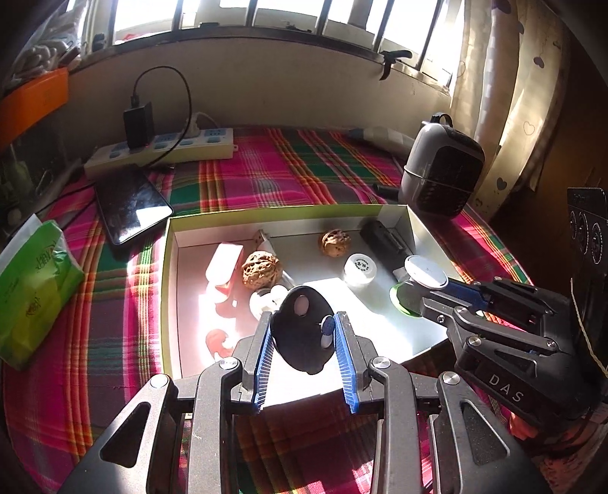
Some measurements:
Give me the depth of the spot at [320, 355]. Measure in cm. Maybe 11.3 centimetres.
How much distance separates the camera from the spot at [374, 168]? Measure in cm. Maybe 38.4 centimetres.
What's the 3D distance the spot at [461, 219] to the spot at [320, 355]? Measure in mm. I'd say 370 millimetres.
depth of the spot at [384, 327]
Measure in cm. I'd say 17.9 centimetres.
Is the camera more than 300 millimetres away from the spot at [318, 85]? yes
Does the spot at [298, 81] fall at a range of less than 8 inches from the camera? no
